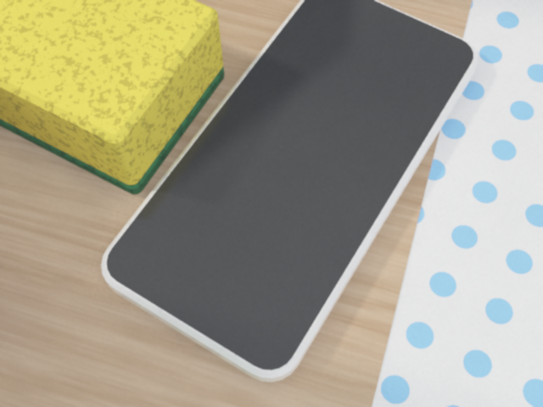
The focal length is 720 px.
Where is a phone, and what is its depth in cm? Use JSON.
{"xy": [290, 181], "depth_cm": 24.2}
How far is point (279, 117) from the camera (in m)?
0.25
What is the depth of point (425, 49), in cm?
26.7
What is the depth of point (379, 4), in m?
0.28
